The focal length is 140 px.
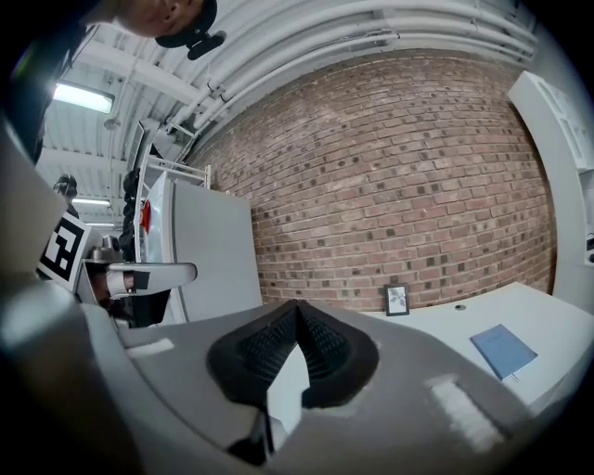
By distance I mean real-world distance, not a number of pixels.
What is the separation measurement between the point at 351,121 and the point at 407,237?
0.70m

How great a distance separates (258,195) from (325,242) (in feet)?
1.85

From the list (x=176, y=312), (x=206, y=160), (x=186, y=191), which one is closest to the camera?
(x=176, y=312)

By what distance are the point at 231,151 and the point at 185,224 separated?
36.77 inches

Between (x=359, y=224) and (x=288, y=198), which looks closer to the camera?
(x=359, y=224)

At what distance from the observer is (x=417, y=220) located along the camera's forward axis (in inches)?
21.18

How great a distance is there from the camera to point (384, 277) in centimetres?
60.3

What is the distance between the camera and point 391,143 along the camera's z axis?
1.876 feet

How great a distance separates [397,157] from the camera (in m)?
0.56

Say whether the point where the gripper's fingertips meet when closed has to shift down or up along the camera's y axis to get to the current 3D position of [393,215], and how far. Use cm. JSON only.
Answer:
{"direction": "up", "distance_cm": 13.5}

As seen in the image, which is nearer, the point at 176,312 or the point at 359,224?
the point at 176,312

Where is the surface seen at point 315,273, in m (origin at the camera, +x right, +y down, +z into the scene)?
(0.095, 0.224, 0.761)

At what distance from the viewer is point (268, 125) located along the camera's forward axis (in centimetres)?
91.0

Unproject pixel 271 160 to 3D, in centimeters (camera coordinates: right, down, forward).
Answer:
(-18.3, -50.3, 89.2)

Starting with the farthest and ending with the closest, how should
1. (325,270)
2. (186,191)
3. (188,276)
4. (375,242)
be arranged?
(325,270) > (375,242) > (186,191) > (188,276)

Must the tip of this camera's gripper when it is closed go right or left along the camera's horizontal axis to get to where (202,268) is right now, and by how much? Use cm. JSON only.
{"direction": "left", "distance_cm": 40.7}

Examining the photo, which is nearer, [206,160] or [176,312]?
[176,312]

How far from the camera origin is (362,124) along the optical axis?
0.63 meters

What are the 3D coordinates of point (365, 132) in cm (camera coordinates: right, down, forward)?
(36.6, -55.1, 62.6)

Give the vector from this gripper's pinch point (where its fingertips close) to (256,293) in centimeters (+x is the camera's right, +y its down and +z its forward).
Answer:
(-25.2, 32.6, 71.0)

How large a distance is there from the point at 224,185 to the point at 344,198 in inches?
40.02

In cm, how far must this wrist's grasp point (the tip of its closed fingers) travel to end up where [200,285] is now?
59.4

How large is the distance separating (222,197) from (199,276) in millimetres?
419

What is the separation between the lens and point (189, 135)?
114.1 cm

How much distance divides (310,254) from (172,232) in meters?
0.66

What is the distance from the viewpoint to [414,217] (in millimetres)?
544

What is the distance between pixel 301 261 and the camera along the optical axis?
79.8cm
